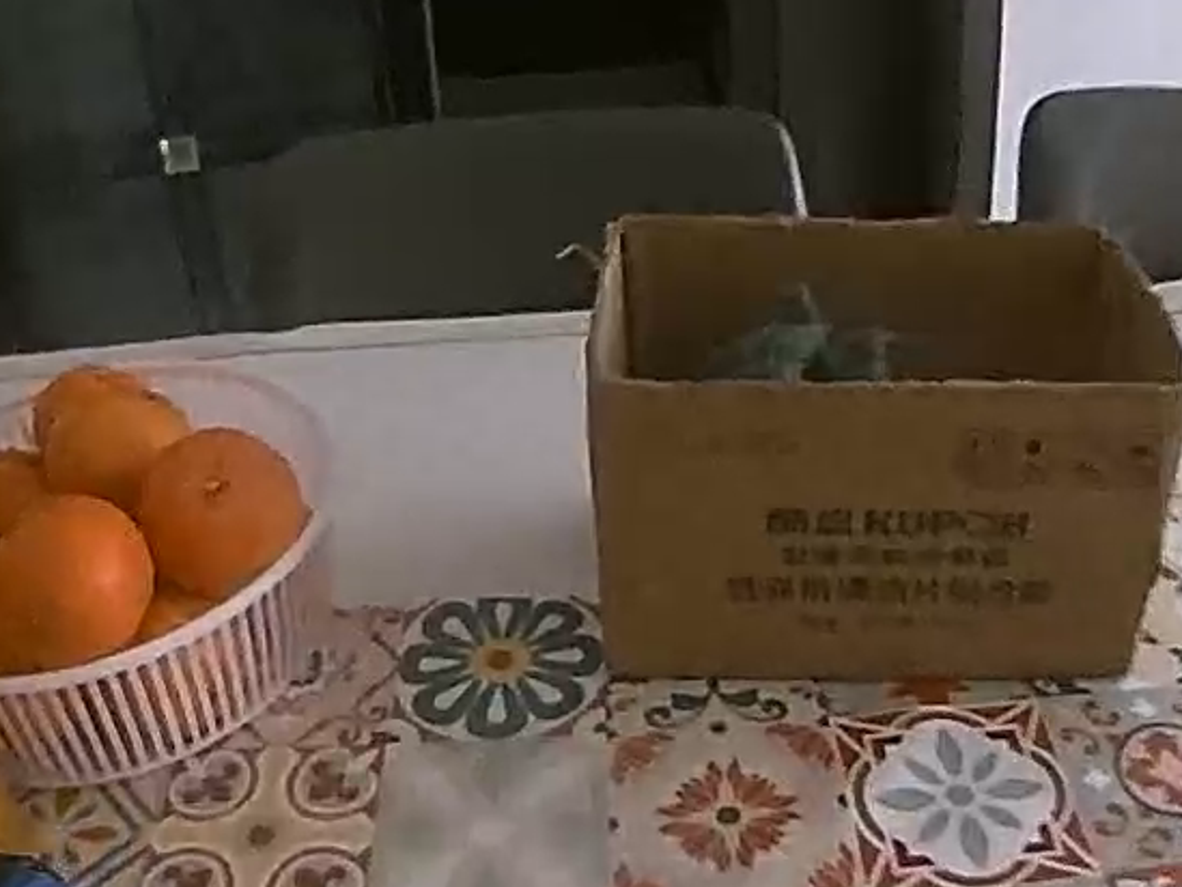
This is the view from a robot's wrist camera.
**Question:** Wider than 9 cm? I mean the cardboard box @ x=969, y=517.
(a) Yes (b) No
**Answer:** (a)

